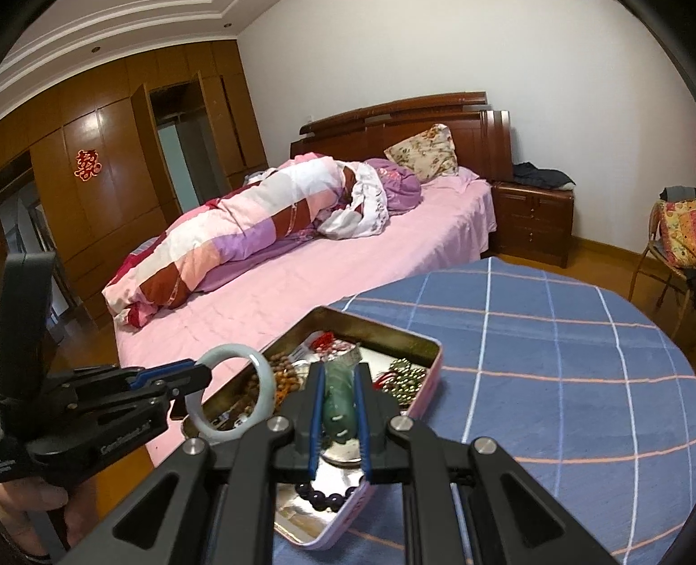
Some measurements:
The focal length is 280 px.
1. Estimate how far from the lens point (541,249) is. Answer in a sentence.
From where the picture was taken, point (541,249) is about 1.39 m away.
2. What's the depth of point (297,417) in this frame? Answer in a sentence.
The camera sees point (297,417) at a depth of 0.08 m.
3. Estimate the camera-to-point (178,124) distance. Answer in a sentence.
Point (178,124) sits 2.63 m from the camera.
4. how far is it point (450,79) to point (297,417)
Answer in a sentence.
Point (297,417) lies at a distance from point (450,79) of about 2.22 m.
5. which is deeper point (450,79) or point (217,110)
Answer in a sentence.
Comparing point (217,110) and point (450,79), the more distant object is point (217,110).
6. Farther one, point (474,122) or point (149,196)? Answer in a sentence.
Comparing point (149,196) and point (474,122), the more distant object is point (149,196).
